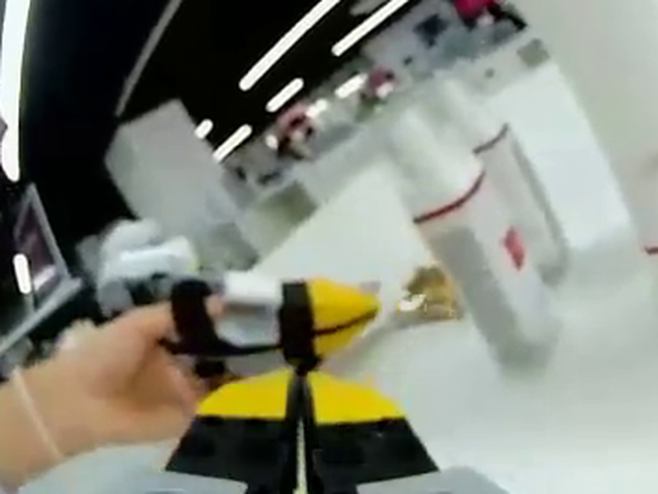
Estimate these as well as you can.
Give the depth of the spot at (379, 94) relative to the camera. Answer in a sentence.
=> The scene depth at the spot at (379, 94) is 4.733m.
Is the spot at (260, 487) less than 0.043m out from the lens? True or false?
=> False.
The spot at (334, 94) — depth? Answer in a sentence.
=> As far as I can tell, the spot at (334, 94) is 4.698m from the camera.
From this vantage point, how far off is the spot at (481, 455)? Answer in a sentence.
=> The spot at (481, 455) is at a depth of 0.129m.
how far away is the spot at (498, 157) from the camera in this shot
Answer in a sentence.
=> Measured from the camera, the spot at (498, 157) is 0.170m away.
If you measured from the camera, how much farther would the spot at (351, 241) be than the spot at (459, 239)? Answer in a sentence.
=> The camera's distance to the spot at (351, 241) is greater than its distance to the spot at (459, 239) by 0.370m.
